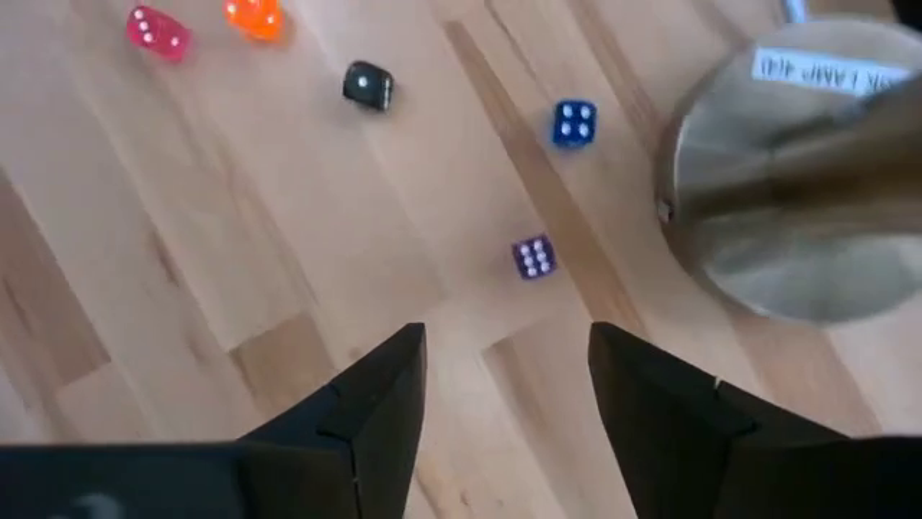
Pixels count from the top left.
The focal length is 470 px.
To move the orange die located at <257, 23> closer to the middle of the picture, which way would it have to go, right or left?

Right

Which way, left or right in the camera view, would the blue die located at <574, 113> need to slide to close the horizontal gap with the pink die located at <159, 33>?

Left

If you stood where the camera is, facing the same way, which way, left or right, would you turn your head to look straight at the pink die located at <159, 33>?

Left

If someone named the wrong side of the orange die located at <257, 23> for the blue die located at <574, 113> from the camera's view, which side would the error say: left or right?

Left

